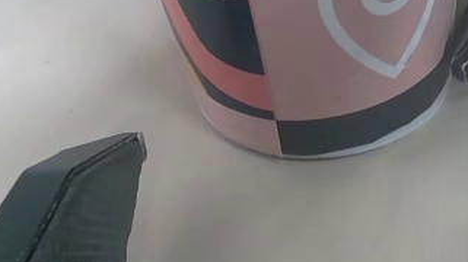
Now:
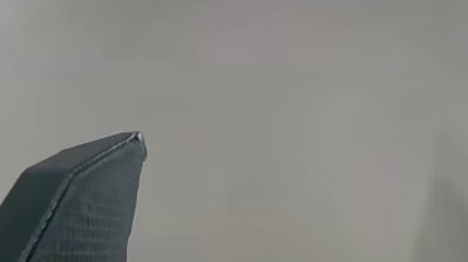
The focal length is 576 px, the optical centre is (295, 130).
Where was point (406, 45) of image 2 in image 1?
out of view
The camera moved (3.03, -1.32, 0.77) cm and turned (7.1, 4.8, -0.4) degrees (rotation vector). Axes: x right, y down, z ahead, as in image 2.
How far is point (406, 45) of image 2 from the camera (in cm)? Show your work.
Same point in image 1: out of view, so can't triangulate
Depth by eye ≈ 18.8 cm
